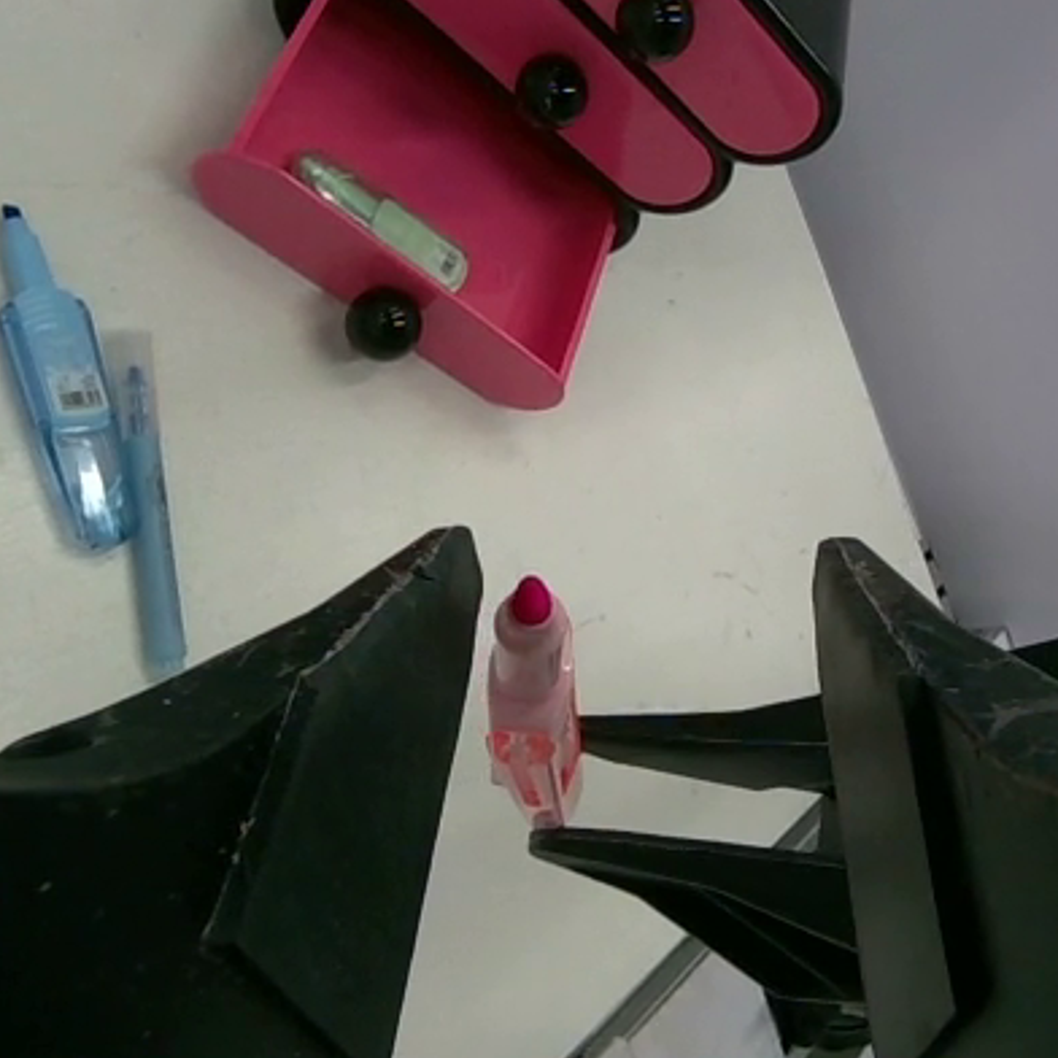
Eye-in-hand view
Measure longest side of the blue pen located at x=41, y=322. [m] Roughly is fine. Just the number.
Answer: 0.12
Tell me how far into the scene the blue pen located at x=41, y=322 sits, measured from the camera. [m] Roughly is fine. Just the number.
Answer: 0.34
